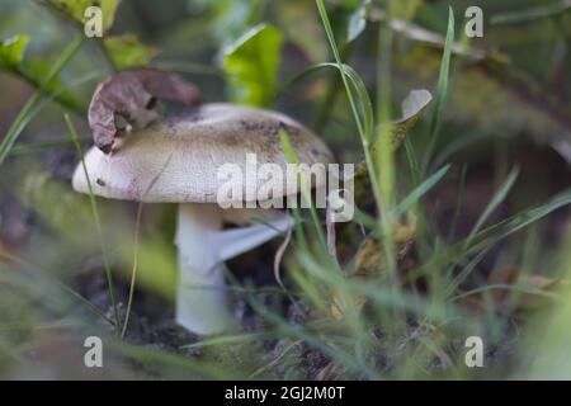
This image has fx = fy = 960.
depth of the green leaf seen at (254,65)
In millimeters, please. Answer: 332 mm
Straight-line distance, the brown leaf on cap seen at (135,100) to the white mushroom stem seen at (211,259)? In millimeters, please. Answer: 57 mm
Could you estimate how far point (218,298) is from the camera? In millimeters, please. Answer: 312 mm
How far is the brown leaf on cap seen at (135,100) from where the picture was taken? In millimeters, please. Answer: 298 mm
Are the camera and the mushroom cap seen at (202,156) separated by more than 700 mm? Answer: no
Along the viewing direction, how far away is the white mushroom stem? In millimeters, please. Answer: 311 mm
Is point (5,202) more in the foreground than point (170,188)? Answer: no
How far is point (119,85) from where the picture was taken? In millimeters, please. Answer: 296 mm
